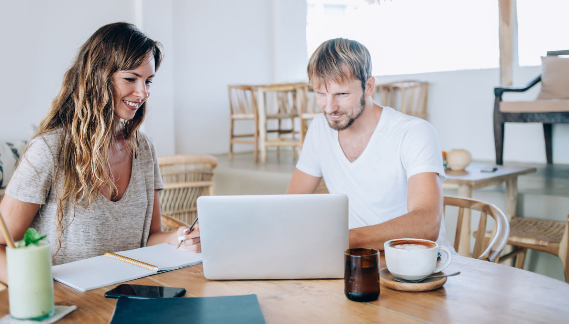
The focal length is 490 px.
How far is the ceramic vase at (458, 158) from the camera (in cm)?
270.9
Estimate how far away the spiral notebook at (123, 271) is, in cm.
101.8
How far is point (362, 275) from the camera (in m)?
0.804
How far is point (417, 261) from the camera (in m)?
0.859
